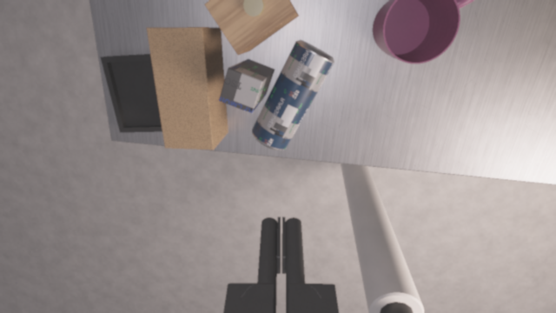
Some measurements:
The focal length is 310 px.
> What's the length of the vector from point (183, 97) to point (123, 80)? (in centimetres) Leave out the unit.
13.1
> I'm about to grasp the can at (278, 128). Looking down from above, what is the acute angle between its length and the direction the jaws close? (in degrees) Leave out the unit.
63
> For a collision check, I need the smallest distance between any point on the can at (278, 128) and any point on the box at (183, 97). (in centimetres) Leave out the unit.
4.0
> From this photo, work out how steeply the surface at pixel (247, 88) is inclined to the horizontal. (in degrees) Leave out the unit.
0
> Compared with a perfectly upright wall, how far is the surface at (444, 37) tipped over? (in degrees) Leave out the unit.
1
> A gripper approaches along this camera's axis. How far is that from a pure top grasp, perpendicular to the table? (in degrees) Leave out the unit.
23
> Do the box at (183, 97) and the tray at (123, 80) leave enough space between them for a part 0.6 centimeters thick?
yes
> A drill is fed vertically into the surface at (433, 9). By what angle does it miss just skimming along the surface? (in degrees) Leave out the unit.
3
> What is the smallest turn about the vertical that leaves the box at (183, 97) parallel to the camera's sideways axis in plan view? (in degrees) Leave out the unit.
90
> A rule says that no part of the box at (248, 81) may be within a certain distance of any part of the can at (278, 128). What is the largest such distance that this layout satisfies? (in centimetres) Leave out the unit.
0.4
